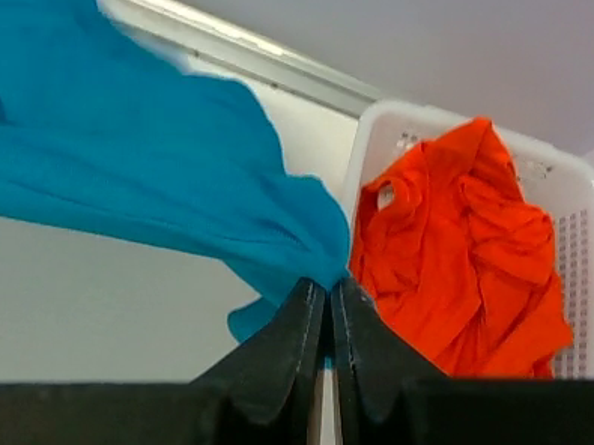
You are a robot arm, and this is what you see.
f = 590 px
Prompt: What's the z-distance of the surface at (x=414, y=238) from the camera (centimeters)? A rough figure will do. Digits only.
Response: 62

Prompt: What's the z-distance of the white slotted plastic basket at pixel (x=576, y=248) from the camera (centimeters)? A rough figure will do. Digits only. If something is missing from the image, reply "can't see it".
Response: 59

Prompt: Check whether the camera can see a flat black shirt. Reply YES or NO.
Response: NO.

